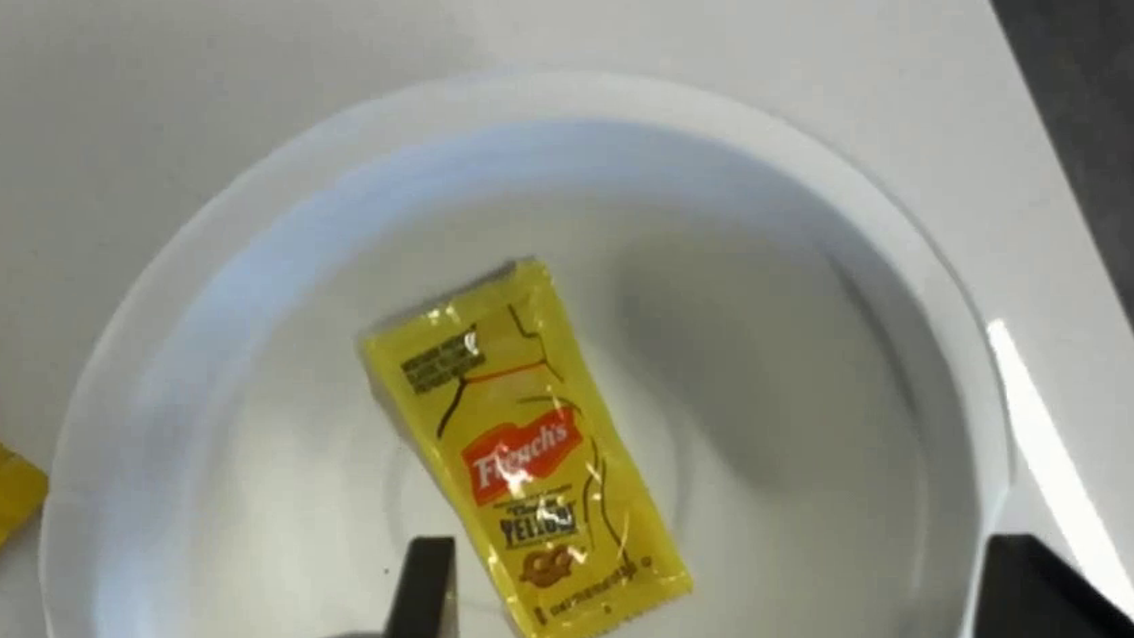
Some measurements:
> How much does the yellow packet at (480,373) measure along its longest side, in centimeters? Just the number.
7.9
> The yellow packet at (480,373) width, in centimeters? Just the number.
3.7
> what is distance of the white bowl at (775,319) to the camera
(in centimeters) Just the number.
19.5
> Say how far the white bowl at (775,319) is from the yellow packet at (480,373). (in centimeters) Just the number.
5.9
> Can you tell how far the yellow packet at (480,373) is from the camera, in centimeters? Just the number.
19.4
